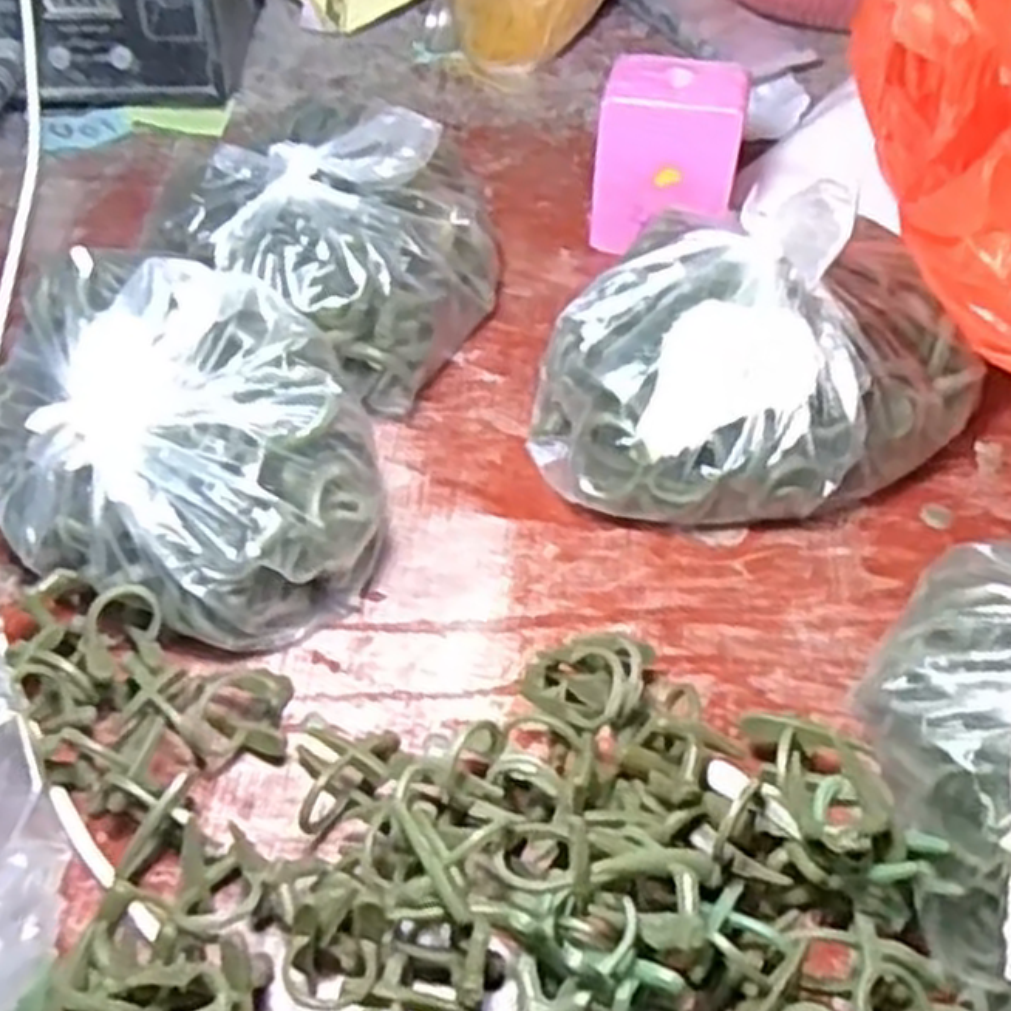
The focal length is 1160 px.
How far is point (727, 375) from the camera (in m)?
0.332
